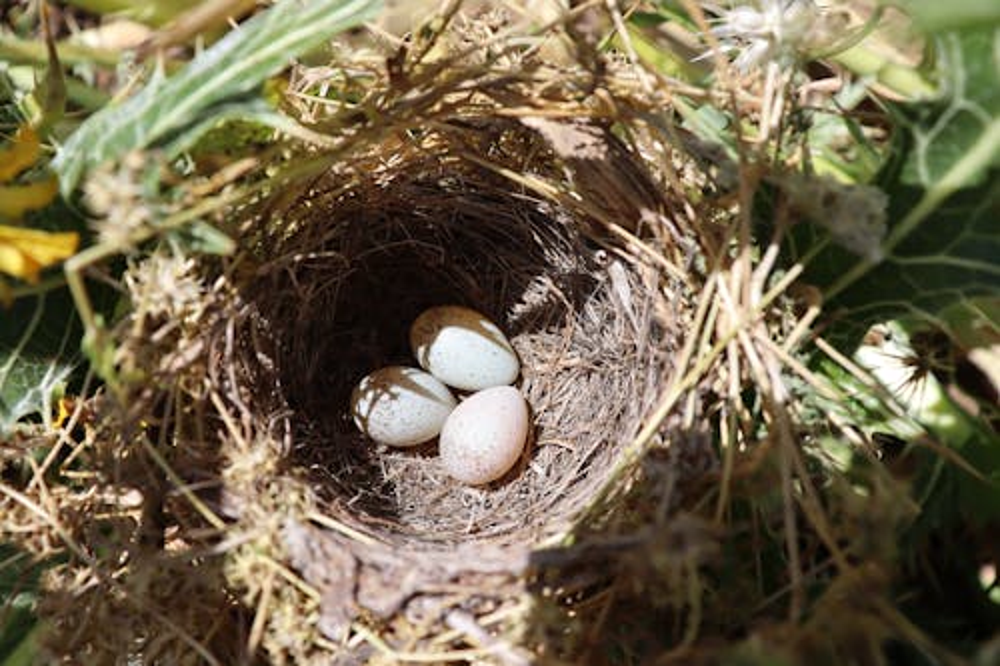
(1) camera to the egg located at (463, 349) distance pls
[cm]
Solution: Approximately 27.3 cm
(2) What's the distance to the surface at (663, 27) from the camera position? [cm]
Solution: Approximately 27.1 cm
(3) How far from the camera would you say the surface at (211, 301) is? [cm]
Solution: Approximately 23.3 cm
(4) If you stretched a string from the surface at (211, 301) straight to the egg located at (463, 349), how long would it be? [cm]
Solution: Approximately 5.5 cm
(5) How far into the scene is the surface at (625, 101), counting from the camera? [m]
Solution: Approximately 0.234 m
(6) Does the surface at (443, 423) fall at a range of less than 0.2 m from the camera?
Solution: No
